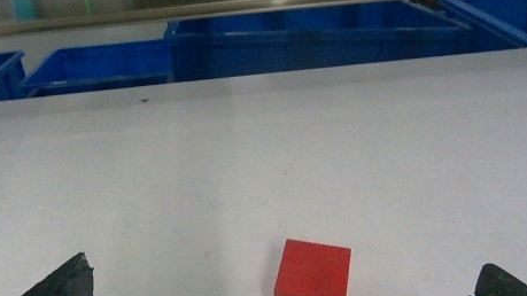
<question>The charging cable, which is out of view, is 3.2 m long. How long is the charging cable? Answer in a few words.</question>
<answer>3.2 m</answer>
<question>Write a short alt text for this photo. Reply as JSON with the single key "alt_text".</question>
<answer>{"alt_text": "A red block on a white tabletop between dark gripper tips, with blue bins in the background"}</answer>
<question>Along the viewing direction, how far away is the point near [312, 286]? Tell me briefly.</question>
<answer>The depth of the point near [312, 286] is 22.9cm.</answer>
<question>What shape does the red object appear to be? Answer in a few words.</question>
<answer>Rectangular, like a block</answer>
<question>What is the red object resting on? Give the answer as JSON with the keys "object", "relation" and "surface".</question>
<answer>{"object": "red object", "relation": "on", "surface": "white tabletop"}</answer>
